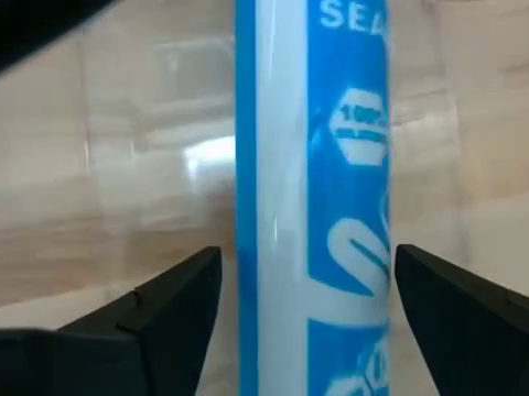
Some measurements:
[INFO] fingertip distance (the blue-and-white silicone tube): 0.063 metres.
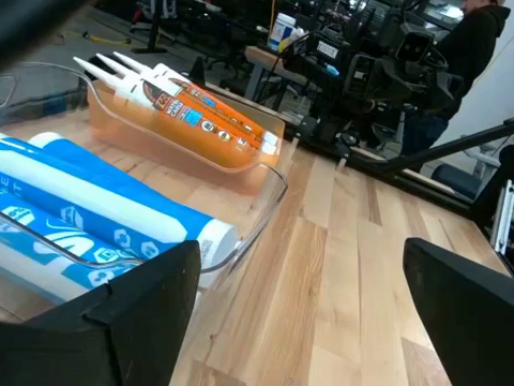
[INFO] fingertip distance (the blue-and-white silicone tube located at column 107, row 204): 0.186 metres.
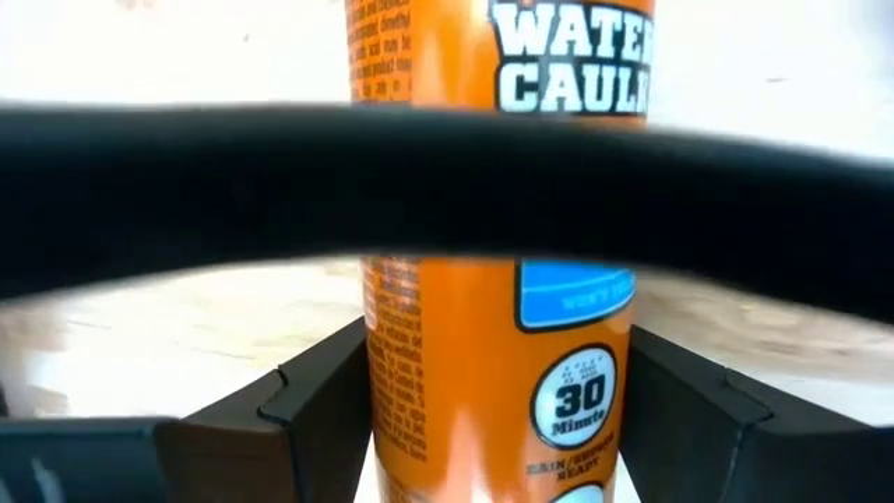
[INFO] fingertip distance (the orange sealant tube): 0.045 metres.
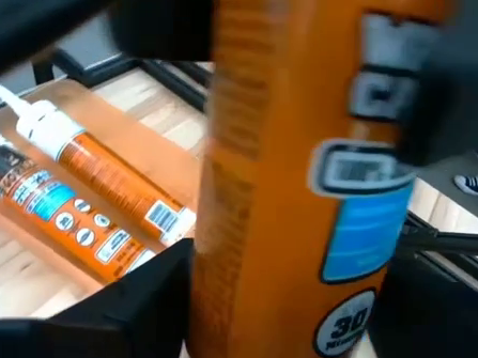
[INFO] fingertip distance (the white nozzle located at column 21, row 107): 0.392 metres.
